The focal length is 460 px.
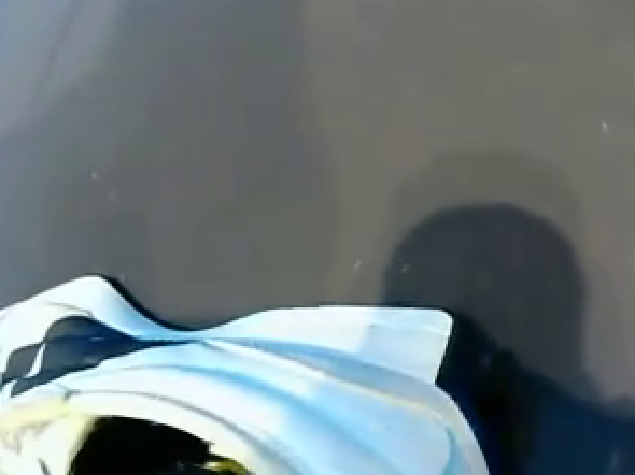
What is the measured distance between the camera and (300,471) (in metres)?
0.068

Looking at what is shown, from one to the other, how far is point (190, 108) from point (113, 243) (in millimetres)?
69

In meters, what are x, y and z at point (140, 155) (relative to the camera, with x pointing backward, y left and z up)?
(-0.195, 0.083, 0.037)

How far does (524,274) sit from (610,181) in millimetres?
43

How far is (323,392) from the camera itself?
86mm

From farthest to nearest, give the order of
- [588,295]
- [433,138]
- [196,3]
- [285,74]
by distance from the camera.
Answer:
[196,3] > [285,74] > [433,138] > [588,295]

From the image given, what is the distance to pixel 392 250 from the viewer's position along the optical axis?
0.494 feet

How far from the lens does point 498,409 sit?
135mm

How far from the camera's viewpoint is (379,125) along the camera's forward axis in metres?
0.155

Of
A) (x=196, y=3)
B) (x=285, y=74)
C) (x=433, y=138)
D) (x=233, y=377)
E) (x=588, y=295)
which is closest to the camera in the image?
(x=233, y=377)

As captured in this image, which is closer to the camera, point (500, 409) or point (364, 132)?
point (500, 409)

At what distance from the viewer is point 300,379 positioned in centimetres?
9.0

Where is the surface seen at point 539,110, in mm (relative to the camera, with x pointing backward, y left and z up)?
(-135, -71, 45)

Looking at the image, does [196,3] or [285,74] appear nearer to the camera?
[285,74]

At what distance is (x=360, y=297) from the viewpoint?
0.505 feet

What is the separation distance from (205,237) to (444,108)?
4.02 inches

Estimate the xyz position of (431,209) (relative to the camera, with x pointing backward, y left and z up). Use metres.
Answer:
(-0.147, -0.037, 0.009)

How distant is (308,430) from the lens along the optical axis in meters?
0.076

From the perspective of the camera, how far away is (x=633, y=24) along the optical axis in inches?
4.87

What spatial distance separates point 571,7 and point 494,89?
4.6 cm

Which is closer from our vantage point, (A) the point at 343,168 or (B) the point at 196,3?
(A) the point at 343,168

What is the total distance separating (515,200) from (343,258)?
0.061 meters

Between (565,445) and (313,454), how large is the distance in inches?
4.18
